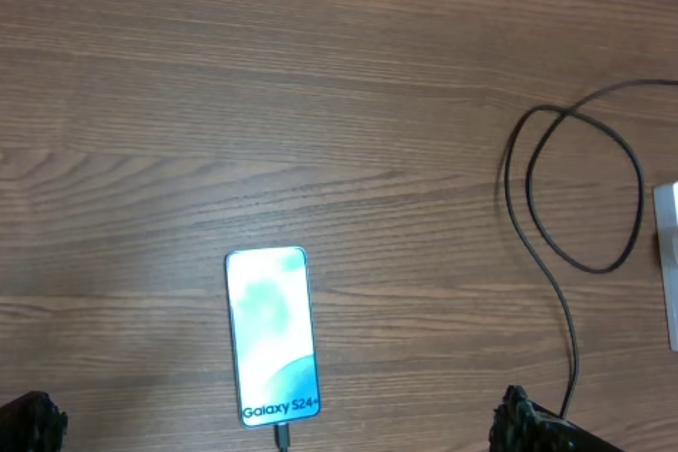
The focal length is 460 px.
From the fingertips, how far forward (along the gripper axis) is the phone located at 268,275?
0.302m
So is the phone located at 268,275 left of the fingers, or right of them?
left
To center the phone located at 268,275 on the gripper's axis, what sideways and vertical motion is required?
left: 0.014m, down: 0.130m
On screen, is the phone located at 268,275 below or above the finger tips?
above
